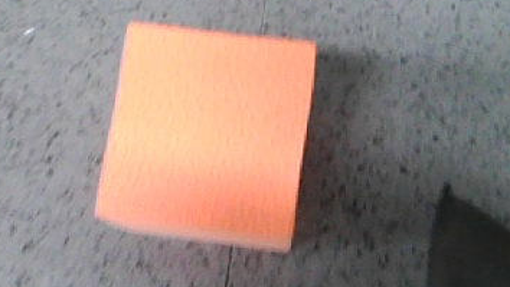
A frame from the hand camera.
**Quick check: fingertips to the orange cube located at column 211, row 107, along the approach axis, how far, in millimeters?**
about 100 mm

